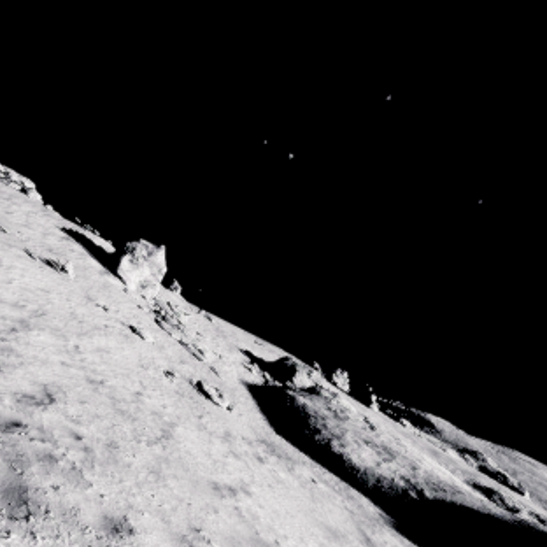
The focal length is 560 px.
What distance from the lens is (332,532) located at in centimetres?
1213

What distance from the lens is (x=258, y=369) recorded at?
3865 centimetres

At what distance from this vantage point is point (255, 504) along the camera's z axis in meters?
10.0

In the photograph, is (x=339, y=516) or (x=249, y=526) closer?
(x=249, y=526)

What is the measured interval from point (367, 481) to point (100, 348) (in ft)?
43.2

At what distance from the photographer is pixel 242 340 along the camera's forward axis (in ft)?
156

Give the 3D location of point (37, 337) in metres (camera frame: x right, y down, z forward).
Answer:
(-5.56, 1.53, 12.49)

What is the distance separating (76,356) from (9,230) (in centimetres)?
1283

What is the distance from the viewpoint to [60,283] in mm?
21077

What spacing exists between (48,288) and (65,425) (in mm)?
12334

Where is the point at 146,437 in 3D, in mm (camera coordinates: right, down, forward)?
(-2311, 2945, 9810)

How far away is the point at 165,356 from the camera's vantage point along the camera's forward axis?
2224 cm

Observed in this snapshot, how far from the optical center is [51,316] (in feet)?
52.2

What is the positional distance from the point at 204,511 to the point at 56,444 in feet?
7.53

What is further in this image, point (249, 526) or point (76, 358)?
point (76, 358)

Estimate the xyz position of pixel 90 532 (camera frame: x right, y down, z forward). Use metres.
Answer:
(-1.72, 2.41, 5.04)

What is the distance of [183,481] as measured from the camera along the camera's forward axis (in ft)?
27.9

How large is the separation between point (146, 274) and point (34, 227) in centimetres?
703

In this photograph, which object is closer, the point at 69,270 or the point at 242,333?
the point at 69,270

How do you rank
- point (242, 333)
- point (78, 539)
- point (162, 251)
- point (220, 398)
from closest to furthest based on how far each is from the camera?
point (78, 539) < point (220, 398) < point (162, 251) < point (242, 333)

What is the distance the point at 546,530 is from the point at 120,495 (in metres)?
23.2

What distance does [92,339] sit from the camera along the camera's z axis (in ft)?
55.0

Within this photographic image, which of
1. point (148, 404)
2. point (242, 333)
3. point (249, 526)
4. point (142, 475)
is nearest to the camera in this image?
point (142, 475)
